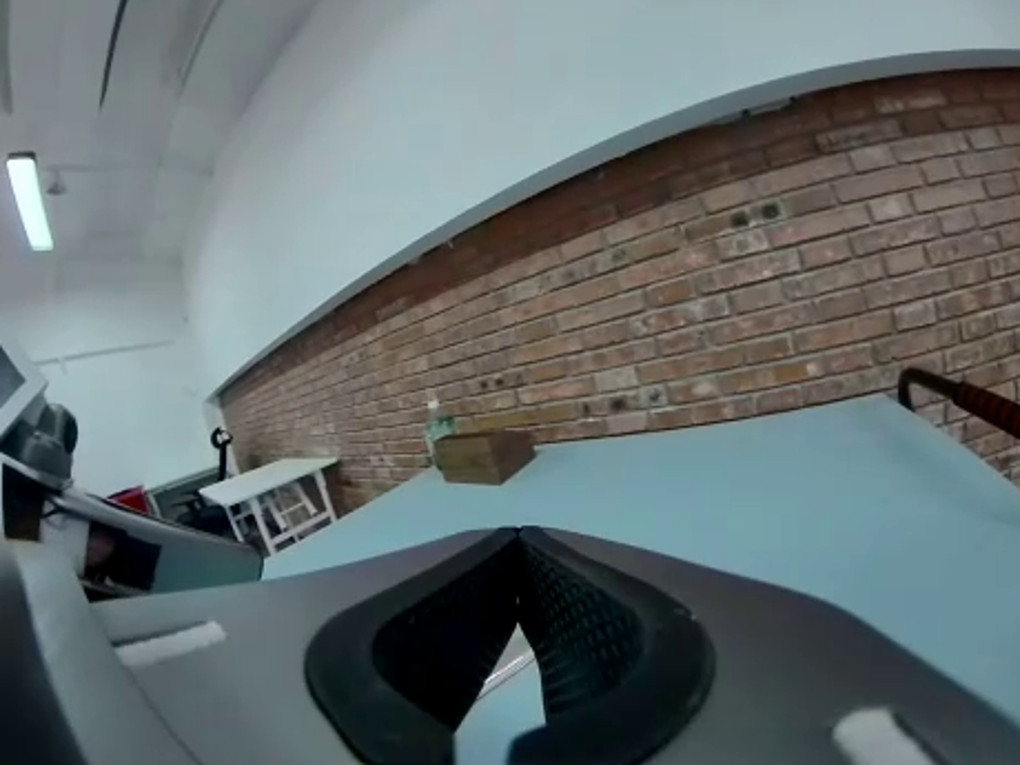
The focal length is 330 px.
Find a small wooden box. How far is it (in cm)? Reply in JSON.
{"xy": [486, 457], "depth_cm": 72.8}
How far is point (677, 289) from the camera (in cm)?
70.7
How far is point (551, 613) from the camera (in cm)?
8.5
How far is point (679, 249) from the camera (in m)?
0.69
